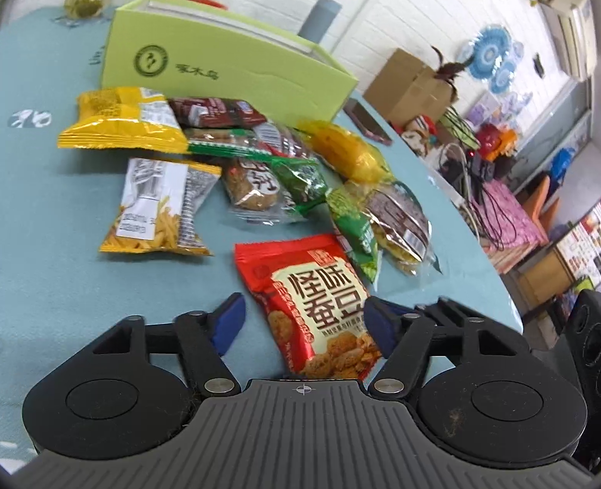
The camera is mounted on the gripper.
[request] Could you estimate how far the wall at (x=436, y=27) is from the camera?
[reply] Estimated at 72.2 cm.
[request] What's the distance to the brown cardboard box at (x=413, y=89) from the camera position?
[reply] It's roughly 77.6 cm from the lens.
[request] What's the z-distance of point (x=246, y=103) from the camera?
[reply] That's 23.3 cm.
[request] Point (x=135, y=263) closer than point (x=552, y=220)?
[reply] yes
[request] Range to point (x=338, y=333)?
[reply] Estimated at 15.0 cm.
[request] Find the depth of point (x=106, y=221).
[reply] 15.0 cm, roughly.
